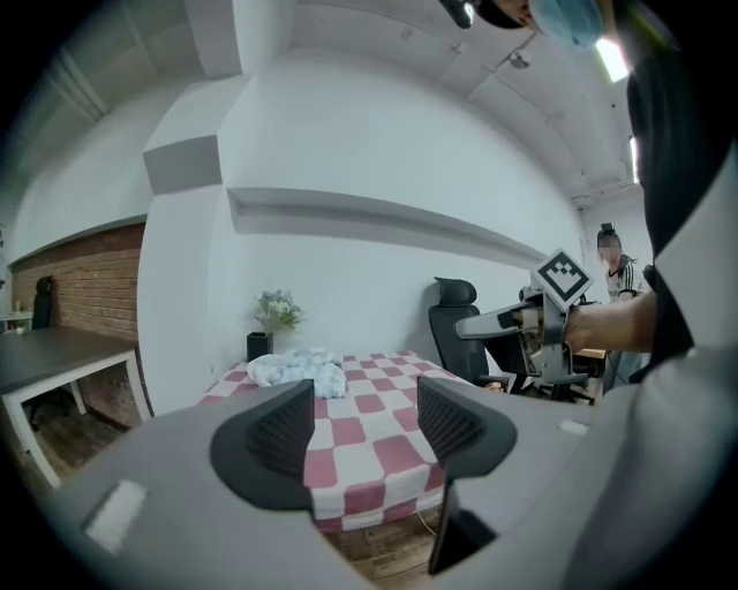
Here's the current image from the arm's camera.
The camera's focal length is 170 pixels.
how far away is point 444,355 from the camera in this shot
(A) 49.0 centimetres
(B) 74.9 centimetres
B
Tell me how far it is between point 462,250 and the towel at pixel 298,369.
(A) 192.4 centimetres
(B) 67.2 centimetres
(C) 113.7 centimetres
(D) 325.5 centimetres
C
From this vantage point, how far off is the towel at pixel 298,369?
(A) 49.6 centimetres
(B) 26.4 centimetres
A
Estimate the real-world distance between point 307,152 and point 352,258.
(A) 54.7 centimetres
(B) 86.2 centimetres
A
